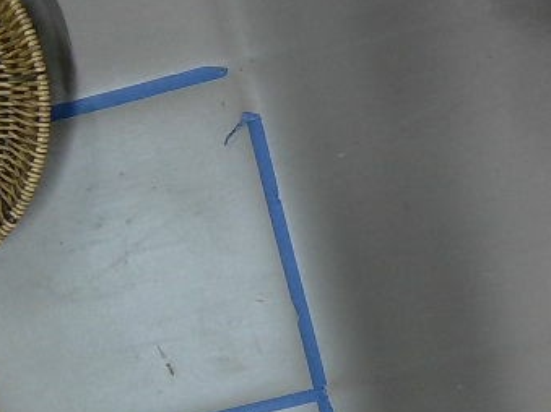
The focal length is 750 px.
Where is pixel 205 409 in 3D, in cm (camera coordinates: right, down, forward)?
(-5.0, 14.5, 53.1)

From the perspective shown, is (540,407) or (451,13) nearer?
(451,13)

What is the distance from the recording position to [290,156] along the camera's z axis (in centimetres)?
50.0

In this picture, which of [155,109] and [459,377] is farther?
[459,377]

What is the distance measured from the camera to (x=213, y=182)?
50.3cm

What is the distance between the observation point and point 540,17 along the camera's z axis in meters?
0.485

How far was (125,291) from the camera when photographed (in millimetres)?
516

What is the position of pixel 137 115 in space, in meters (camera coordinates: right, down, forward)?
(-0.091, -0.059, 0.496)

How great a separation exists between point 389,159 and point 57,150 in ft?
0.722

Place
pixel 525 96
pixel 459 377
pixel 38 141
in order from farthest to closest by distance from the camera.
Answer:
pixel 459 377, pixel 525 96, pixel 38 141

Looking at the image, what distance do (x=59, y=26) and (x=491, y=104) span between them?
11.21 inches

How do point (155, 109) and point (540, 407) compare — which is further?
point (540, 407)

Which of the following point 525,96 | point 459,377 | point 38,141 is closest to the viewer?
point 38,141

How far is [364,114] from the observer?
19.52 inches

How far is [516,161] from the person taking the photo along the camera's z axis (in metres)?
0.501

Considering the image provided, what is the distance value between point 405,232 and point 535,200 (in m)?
0.089

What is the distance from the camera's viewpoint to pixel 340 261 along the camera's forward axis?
1.683ft

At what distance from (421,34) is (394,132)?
0.212 feet

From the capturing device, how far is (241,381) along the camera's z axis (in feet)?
1.732

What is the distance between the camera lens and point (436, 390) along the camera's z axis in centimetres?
52.9

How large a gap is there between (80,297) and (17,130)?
0.396 feet

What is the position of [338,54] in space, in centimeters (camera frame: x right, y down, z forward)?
(4.1, -9.8, 48.9)

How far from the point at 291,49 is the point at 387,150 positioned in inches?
3.59
